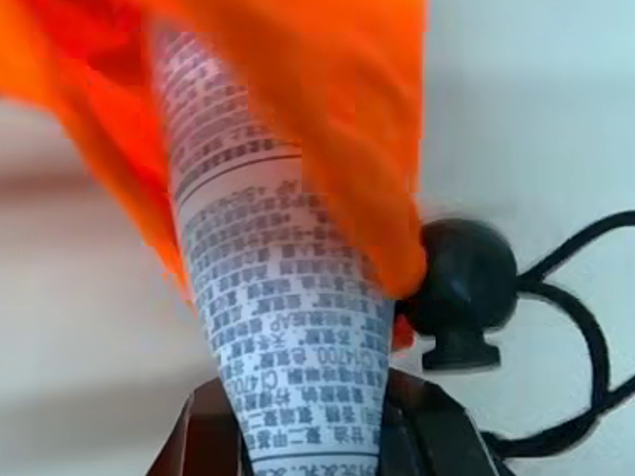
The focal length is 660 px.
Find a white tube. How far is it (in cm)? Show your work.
Location: (294, 317)
Opposite edges: (224, 385), (387, 355)
Size in pixels = sqrt((387 - 224)^2 + (385 - 355)^2) = 166 px
Real size: about 1.8 cm
Distance from the camera = focal length * real size / size in pixels = 660 * 1.8 / 166 = 7.2 cm
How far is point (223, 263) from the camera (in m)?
0.076
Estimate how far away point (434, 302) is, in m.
0.080
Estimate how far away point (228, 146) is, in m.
0.079
